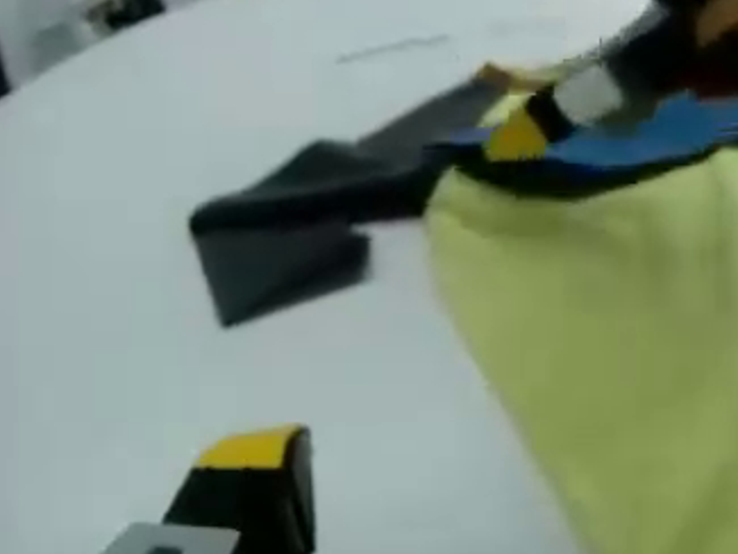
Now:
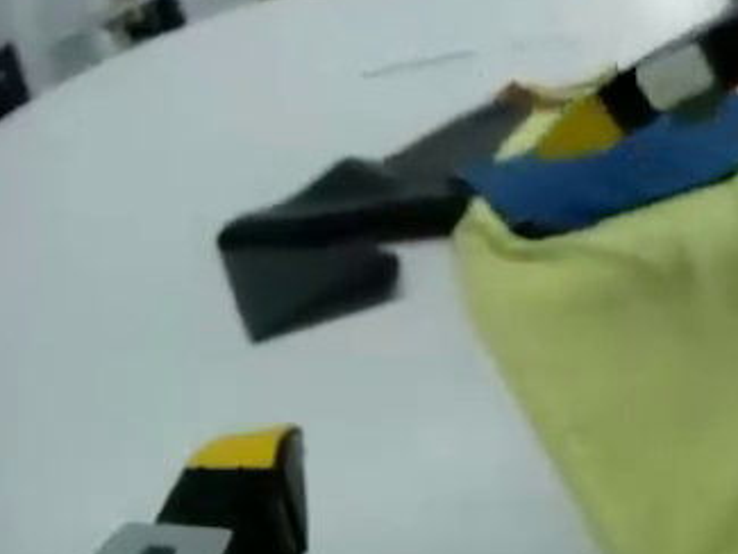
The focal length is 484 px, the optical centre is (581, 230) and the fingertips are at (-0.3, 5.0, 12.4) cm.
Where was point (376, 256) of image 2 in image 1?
[347, 237]
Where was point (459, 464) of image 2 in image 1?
[433, 449]
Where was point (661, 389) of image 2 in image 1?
[635, 372]
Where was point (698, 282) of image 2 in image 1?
[672, 263]
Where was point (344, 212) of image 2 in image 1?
[315, 194]
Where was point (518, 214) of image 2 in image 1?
[490, 193]
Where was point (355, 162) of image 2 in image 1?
[327, 144]
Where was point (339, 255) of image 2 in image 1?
[310, 237]
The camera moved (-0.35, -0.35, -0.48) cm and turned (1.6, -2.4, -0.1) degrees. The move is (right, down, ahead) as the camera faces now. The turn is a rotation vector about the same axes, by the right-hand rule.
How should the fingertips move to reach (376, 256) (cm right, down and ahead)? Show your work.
Match in image 1: (347, 237)
Lens distortion: too large to triangulate
Depth: about 25.9 cm
Right of the camera: about -11.7 cm
Down from the camera: about 1.5 cm
From the fingertips = (right, down, depth) - fingertips = (-11.7, 1.5, 25.9) - (-0.3, 5.0, 12.4) = (-11.4, -3.5, 13.5) cm
Between the fingers? no
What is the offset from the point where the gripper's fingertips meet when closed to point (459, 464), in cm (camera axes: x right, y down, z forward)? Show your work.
Match in image 1: (433, 449)
Lens distortion: too large to triangulate
Depth: about 18.4 cm
Right of the camera: about -5.2 cm
Down from the camera: about 10.0 cm
From the fingertips = (right, down, depth) - fingertips = (-5.2, 10.0, 18.4) - (-0.3, 5.0, 12.4) = (-4.9, 5.0, 6.0) cm
Between the fingers? no
